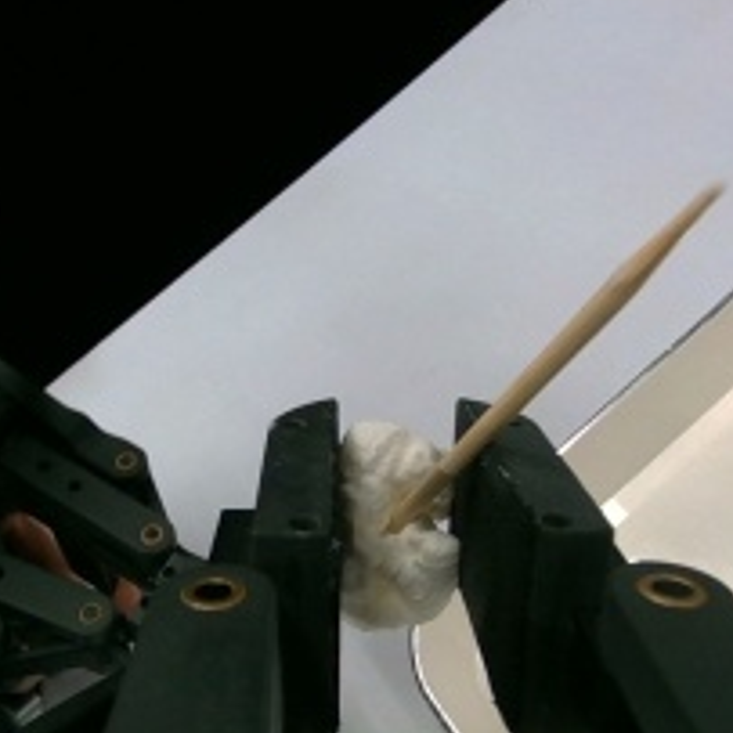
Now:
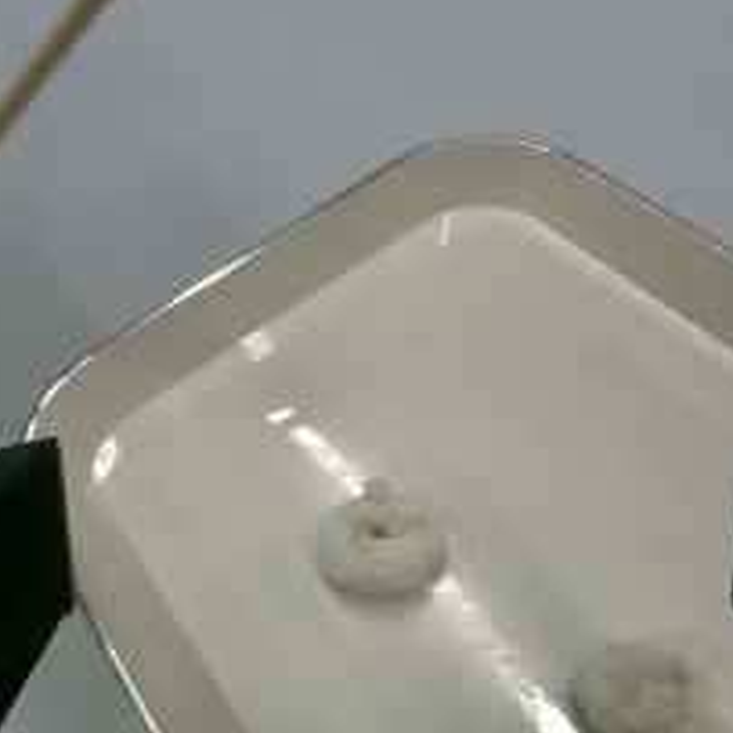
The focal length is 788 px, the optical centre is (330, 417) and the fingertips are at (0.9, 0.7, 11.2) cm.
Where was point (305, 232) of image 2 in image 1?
[650, 384]
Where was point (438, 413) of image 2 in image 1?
out of view
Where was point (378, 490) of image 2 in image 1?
out of view
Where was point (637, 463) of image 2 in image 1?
out of view
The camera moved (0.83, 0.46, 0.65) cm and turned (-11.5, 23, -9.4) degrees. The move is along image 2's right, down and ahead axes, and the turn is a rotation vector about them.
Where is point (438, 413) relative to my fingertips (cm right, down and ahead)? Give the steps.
Same point in image 1: out of view, so can't triangulate
Depth ≈ 17.7 cm
Right of the camera = (x - centre x) · depth / focal length = (438 - 330) · 17.7 / 788 = 2.4 cm
Down from the camera = (y - centre y) · depth / focal length = (413 - 417) · 17.7 / 788 = -0.1 cm
Offset = (right, down, depth) - fingertips = (2.4, -0.1, 17.7) - (0.9, 0.7, 11.2) = (1.5, -0.8, 6.5) cm
Between the fingers? no
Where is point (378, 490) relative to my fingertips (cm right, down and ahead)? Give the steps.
Same point in image 1: out of view, so can't triangulate
Depth ≈ 15.5 cm
Right of the camera = (x - centre x) · depth / focal length = (378 - 330) · 15.5 / 788 = 0.9 cm
Down from the camera = (y - centre y) · depth / focal length = (490 - 417) · 15.5 / 788 = 1.4 cm
Offset = (right, down, depth) - fingertips = (0.9, 1.4, 15.5) - (0.9, 0.7, 11.2) = (0.0, 0.7, 4.3) cm
Between the fingers? no
